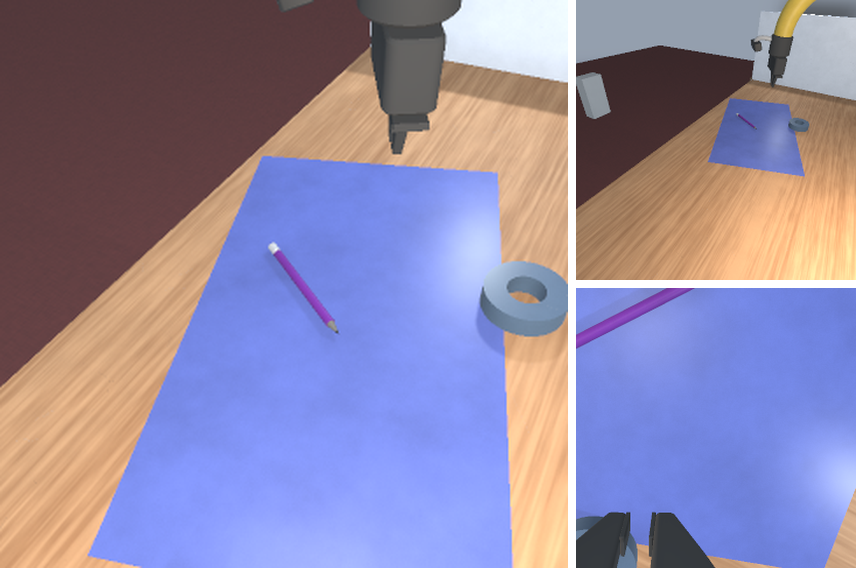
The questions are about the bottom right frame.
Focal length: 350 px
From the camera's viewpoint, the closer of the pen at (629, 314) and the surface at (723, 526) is the pen at (629, 314).
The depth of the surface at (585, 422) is 24.6 cm.
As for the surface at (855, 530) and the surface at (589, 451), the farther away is the surface at (855, 530).
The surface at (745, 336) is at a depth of 24.8 cm.
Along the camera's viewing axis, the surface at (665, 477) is 26.8 cm out.
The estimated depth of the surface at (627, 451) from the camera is 25.7 cm.
